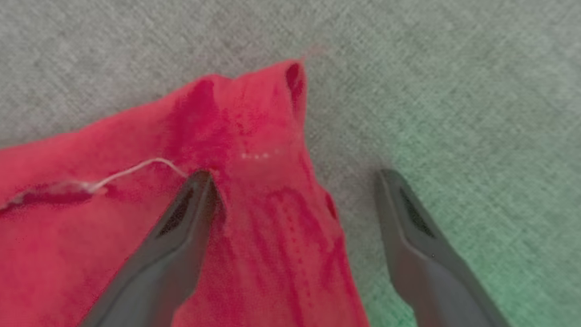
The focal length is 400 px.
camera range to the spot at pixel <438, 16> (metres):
0.11
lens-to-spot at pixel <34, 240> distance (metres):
0.11
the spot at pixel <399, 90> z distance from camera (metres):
0.11
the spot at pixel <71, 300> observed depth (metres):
0.10
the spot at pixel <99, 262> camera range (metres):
0.11
